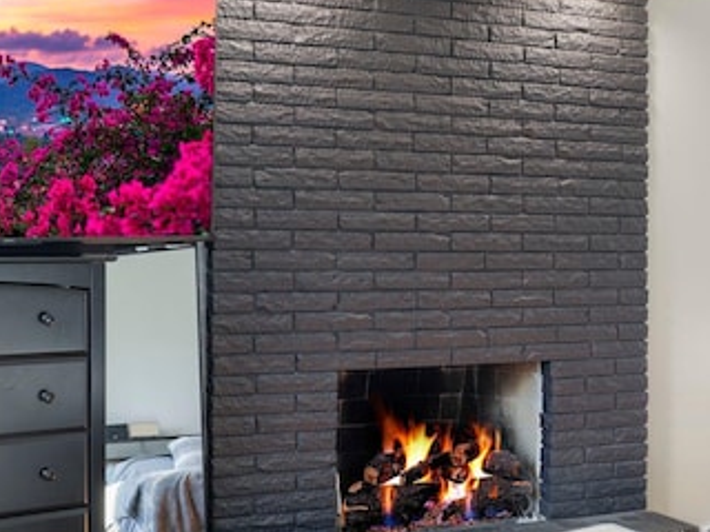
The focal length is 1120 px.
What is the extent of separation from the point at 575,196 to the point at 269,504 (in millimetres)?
1605

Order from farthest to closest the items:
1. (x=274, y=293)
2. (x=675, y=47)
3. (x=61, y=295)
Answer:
(x=675, y=47), (x=274, y=293), (x=61, y=295)

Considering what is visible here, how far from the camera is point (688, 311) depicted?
451cm

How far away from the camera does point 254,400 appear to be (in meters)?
3.73

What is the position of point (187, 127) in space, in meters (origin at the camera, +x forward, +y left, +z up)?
(3.64, 0.54, 0.45)

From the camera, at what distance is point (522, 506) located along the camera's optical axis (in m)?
4.27

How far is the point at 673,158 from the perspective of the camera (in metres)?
4.46

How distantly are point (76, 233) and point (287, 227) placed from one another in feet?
2.27

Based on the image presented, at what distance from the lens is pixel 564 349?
4.22m

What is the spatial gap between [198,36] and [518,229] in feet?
4.42

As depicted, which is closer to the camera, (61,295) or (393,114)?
(61,295)

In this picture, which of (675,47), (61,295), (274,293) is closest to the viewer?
(61,295)

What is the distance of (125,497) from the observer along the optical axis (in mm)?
3391

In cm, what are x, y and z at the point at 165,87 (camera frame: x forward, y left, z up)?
(360, 60, 57)

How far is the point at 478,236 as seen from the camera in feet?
13.3

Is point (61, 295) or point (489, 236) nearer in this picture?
point (61, 295)

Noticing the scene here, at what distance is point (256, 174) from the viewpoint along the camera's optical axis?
371 cm

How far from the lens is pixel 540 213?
4.15 metres

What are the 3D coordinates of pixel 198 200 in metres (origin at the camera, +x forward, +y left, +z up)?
(3.65, 0.50, 0.21)

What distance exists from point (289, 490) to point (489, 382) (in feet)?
3.12

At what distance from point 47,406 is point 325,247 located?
111cm

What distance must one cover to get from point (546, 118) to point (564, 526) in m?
1.51
